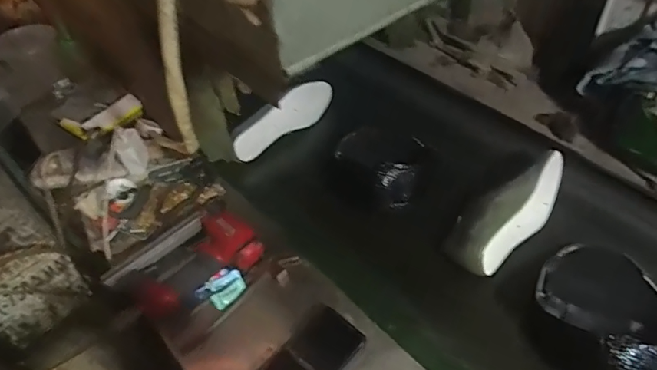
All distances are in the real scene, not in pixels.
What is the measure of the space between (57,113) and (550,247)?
1.170 meters

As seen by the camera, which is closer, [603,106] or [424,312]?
[424,312]

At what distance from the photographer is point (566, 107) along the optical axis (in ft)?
2.898

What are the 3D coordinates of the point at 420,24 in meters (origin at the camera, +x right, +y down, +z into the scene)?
(0.208, -0.364, 1.073)

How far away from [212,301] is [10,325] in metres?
0.541

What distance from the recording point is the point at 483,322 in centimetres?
67.0

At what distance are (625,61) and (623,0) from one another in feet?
0.419

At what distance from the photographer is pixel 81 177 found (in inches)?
34.16

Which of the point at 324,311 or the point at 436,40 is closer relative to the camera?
the point at 324,311

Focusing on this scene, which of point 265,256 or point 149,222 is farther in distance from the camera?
point 149,222

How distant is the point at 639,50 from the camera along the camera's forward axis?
783 mm

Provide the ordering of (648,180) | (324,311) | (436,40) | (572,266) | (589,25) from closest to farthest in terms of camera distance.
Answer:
(324,311) → (572,266) → (648,180) → (589,25) → (436,40)

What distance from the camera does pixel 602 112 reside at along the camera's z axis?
808mm

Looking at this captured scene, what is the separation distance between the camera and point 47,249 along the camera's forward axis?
970 millimetres

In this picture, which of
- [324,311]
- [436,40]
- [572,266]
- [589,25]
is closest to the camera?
[324,311]

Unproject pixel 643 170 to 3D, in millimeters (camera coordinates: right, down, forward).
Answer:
(521, -23, 782)

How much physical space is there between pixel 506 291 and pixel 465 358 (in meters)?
0.111

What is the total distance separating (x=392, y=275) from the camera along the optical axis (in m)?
0.712

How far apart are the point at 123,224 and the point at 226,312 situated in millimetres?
264

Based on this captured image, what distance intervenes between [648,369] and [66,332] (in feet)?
3.132

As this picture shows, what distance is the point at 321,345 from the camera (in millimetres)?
588

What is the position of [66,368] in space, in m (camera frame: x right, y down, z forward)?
(-0.548, 0.383, 0.991)

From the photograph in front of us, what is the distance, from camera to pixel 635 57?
2.560 feet
